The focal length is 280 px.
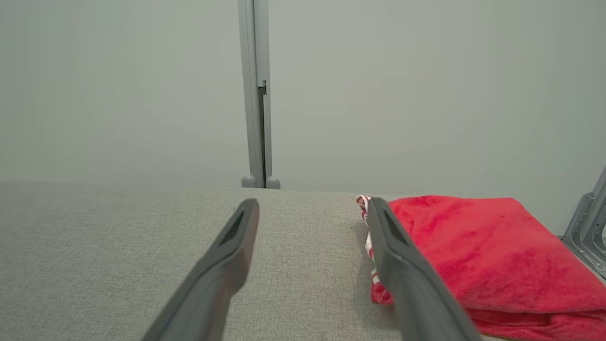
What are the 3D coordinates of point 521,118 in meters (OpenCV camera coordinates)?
(0.576, -0.137, 0.725)

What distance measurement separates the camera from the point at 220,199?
0.445m

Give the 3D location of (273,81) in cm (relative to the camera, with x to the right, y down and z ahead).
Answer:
(-7.8, -23.0, 74.0)

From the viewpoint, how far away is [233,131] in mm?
794

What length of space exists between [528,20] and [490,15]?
0.301 ft

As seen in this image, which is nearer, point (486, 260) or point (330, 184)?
point (486, 260)

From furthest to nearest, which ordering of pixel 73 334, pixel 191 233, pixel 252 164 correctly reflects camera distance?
1. pixel 252 164
2. pixel 191 233
3. pixel 73 334

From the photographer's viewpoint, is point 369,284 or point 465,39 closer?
point 369,284

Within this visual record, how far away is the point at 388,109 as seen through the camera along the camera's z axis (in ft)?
2.420

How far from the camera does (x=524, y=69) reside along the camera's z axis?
0.682m

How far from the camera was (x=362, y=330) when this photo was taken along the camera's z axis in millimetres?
224

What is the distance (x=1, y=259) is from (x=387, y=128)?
757 mm

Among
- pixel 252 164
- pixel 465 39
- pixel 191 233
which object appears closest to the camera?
pixel 191 233

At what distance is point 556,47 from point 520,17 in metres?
0.124

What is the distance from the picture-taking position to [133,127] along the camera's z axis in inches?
31.59

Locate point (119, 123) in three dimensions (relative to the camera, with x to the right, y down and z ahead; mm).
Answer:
(-520, -134, 800)

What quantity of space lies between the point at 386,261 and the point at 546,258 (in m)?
0.256

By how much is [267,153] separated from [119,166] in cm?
45.1

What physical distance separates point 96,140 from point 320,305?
2.858 ft

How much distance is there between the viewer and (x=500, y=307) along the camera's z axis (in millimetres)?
221

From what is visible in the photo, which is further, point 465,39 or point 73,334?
point 465,39

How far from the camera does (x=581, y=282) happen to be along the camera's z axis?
0.227 meters

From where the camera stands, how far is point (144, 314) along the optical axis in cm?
23.1
